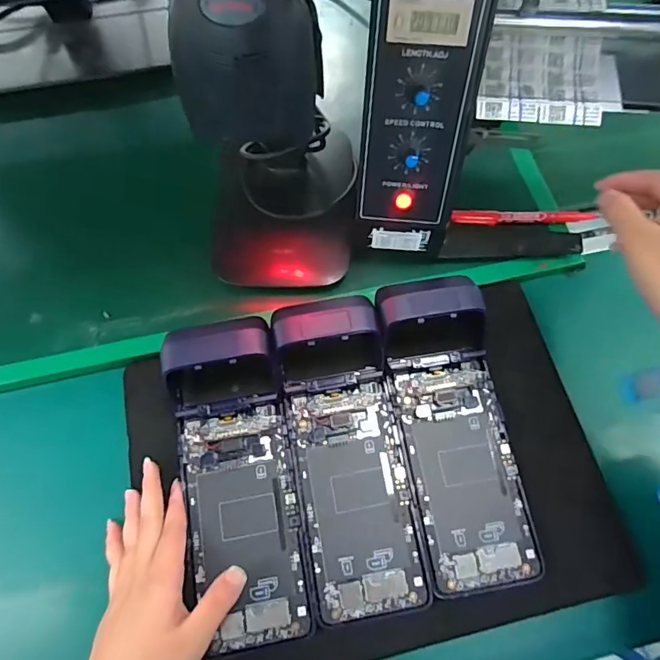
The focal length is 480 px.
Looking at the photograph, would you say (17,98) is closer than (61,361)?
No

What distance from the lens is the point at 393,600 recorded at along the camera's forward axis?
323 millimetres

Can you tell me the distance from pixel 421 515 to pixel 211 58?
0.307m

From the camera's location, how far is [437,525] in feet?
1.115

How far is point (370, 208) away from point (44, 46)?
18.02 inches

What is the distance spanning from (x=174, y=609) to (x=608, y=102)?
1.381ft

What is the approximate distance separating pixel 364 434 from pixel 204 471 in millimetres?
120

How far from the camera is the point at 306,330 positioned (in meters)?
0.358

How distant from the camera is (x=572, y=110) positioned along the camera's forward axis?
31.3 cm

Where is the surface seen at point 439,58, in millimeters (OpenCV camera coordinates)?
(67, -167, 298)

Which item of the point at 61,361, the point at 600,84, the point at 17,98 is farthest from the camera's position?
the point at 17,98

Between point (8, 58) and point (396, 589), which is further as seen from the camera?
point (8, 58)

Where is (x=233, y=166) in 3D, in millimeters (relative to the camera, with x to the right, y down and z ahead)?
(-86, -146, 433)

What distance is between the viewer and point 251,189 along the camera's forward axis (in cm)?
43.1

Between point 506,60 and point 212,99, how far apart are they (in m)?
0.206

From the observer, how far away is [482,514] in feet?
1.123

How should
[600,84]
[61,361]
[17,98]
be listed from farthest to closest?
1. [17,98]
2. [61,361]
3. [600,84]

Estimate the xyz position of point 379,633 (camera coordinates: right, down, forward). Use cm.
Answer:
(3.6, 21.9, 34.7)

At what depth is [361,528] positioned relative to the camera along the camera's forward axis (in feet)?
1.116

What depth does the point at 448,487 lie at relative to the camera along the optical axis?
13.74 inches

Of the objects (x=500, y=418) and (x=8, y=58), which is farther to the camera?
(x=8, y=58)

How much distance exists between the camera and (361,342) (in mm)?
396

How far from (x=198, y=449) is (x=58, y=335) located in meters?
0.164
